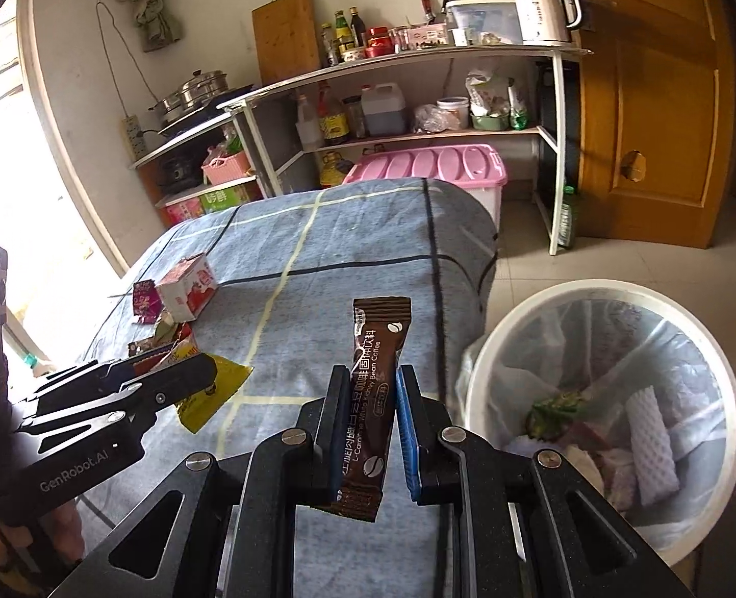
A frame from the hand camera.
If I'm looking through this camera, how far away is the spot at (276,194) (cm)? 112.2 cm
Which sits in front relative to the camera, the spot at (317,55) or the spot at (284,500)? the spot at (284,500)
Depth to the spot at (330,35), please. I need it in cm. 94.9 cm
Which one is closer to the lens, the spot at (117,324) or the spot at (513,115), in this image? the spot at (117,324)
Tell me how far into the scene the spot at (625,169) sits, measured from the camera. I need it in cm. 77.4 cm
What distance separates the spot at (117,324) from the spot at (284,500) (cm)? 46.9 cm
How far do you reckon the spot at (330,35) is from the spot at (625,169) (cm)? 125.7 cm
What's the as-the-crow-flies distance from the spot at (276,194) to the spot at (317,55) (cm)? 63.5 cm
